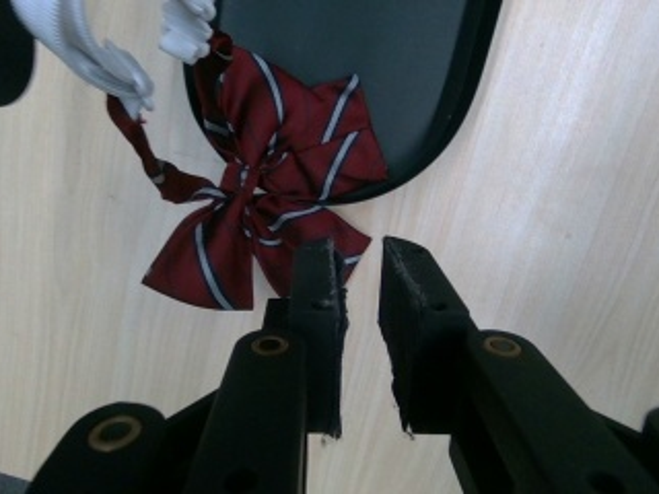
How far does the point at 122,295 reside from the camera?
0.29 metres

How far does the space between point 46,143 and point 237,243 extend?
15.4 cm

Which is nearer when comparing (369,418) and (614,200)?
(614,200)

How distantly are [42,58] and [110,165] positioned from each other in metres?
0.07

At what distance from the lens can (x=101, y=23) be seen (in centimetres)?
25.7

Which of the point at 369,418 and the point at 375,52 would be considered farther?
the point at 369,418

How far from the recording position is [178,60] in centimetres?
26.0

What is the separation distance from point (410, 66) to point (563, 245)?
0.14 metres

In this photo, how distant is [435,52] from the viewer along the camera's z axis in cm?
24.8

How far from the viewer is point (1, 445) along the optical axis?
1.076ft

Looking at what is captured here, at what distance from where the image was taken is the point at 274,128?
8.97 inches

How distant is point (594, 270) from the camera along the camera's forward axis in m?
0.27

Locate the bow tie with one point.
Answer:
(268, 196)

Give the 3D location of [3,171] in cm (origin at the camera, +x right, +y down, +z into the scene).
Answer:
(-21.0, -4.8, 28.1)

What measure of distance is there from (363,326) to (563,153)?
15.6cm

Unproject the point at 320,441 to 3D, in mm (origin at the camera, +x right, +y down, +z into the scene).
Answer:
(-7, 135, 308)

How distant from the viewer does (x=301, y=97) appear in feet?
0.77
